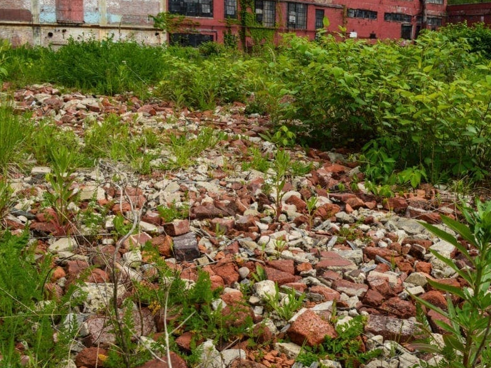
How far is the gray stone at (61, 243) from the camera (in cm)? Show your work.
Edge pixels: (48, 246), (77, 243)
Actual size ≈ 16.7 cm
Size in the image = √((77 − 48)² + (246 − 243)²) = 29 px
Focal length ≈ 520 px
Depth = focal length × actual size / size in the image = 520 × 16.7 / 29 = 299.4 cm
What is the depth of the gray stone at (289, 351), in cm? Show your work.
Edge pixels: (275, 343), (298, 354)
Actual size ≈ 11.3 cm
Size in the image = √((298 − 275)² + (354 − 343)²) = 25 px
Depth = focal length × actual size / size in the image = 520 × 11.3 / 25 = 235.0 cm
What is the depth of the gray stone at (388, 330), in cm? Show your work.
Edge pixels: (365, 323), (417, 333)
Actual size ≈ 23.9 cm
Size in the image = √((417 − 365)² + (333 − 323)²) = 53 px
Depth = focal length × actual size / size in the image = 520 × 23.9 / 53 = 234.5 cm
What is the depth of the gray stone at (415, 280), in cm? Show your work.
Edge pixels: (403, 281), (427, 282)
Actual size ≈ 13.2 cm
Size in the image = √((427 − 403)² + (282 − 281)²) = 24 px
Depth = focal length × actual size / size in the image = 520 × 13.2 / 24 = 286.0 cm
